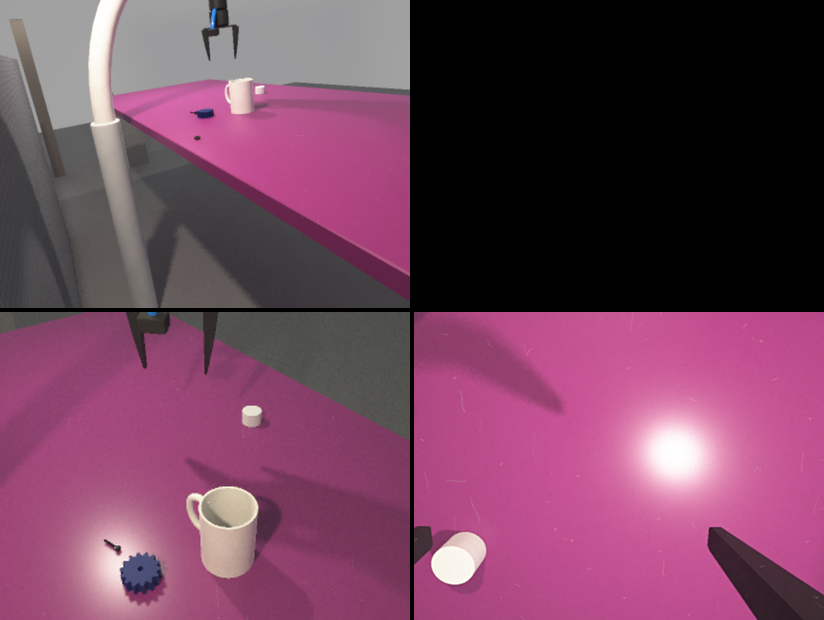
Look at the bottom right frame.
lateral offset of the cylinder from the gripper fingers?

left 4.5 inches

What distance along the pointing axis separates the jaws from the cylinder?

4.9 inches

In the tool frame, what's the up-or-down component of the offset to the cylinder from the tool axis?

down 3.5 inches

